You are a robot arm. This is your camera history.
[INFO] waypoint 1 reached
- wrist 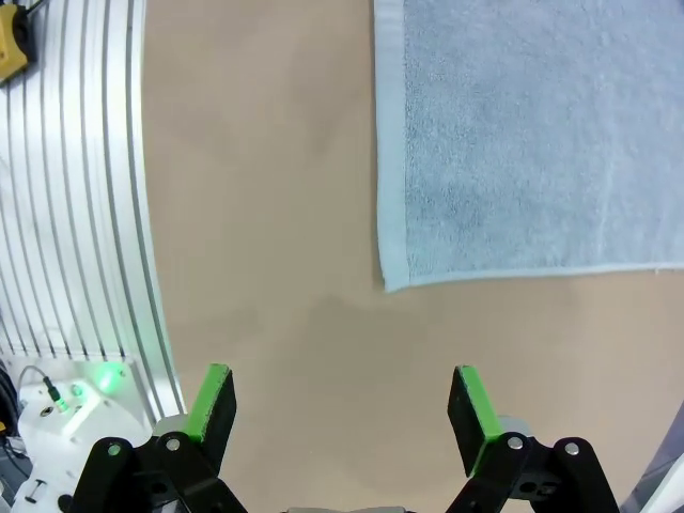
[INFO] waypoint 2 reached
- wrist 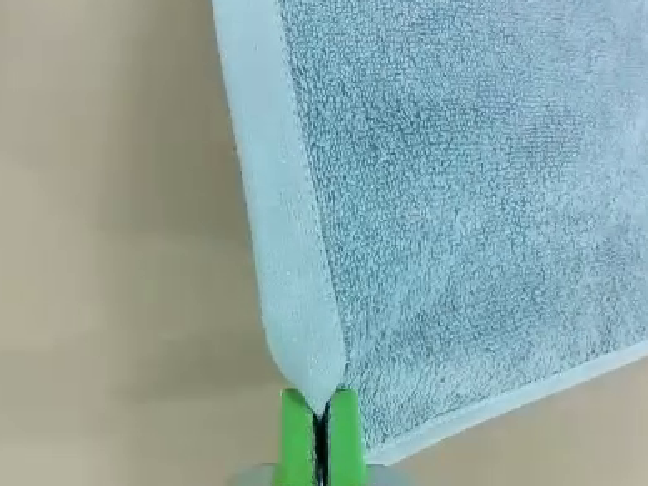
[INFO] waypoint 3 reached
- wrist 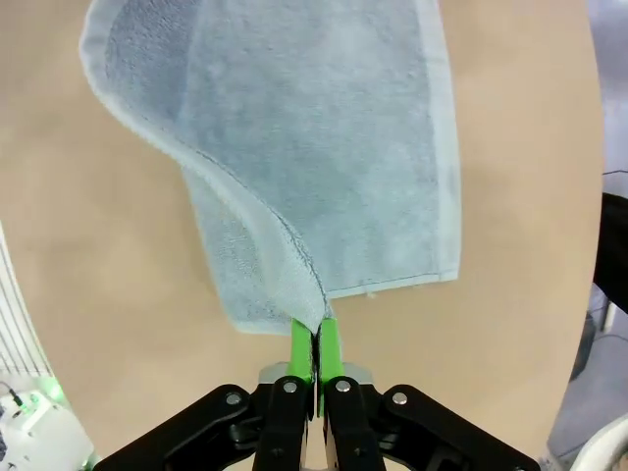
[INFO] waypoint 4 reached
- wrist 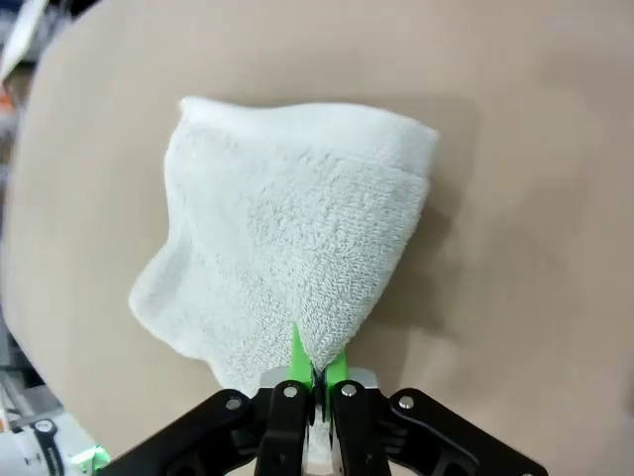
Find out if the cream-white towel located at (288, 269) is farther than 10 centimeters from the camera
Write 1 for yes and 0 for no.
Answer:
1
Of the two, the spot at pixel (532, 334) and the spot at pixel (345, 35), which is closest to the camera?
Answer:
The spot at pixel (532, 334).
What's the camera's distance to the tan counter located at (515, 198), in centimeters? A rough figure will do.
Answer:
15 centimeters.
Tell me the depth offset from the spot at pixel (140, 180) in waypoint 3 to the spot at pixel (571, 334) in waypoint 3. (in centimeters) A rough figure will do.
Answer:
7 centimeters.
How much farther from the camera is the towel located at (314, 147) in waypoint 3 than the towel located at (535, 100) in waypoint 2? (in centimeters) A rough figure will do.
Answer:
8 centimeters.
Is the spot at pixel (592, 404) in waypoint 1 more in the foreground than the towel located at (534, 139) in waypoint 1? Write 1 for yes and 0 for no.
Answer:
0
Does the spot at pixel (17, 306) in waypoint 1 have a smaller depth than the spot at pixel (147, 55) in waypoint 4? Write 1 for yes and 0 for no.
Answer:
0
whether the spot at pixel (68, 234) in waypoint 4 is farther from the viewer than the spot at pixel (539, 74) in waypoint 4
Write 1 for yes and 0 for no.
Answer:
1
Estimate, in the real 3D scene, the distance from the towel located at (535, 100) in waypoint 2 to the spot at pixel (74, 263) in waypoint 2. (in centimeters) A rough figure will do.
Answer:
16 centimeters.
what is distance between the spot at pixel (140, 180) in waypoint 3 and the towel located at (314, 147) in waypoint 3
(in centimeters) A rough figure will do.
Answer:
14 centimeters.
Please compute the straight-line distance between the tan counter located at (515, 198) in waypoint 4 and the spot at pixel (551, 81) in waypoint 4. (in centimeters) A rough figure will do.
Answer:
6 centimeters.
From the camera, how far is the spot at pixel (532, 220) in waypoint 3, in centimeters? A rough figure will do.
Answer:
28 centimeters.
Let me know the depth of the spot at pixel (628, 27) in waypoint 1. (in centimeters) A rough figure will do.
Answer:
20 centimeters.
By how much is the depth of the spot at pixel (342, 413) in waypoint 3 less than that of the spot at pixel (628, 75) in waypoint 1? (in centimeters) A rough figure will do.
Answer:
13 centimeters.
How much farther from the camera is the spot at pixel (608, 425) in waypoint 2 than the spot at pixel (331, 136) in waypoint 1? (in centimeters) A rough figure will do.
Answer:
4 centimeters.
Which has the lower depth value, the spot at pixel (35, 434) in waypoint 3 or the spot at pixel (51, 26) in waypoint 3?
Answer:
The spot at pixel (51, 26) in waypoint 3.
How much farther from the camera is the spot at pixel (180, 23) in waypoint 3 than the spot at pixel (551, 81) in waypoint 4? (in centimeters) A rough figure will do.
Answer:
7 centimeters.
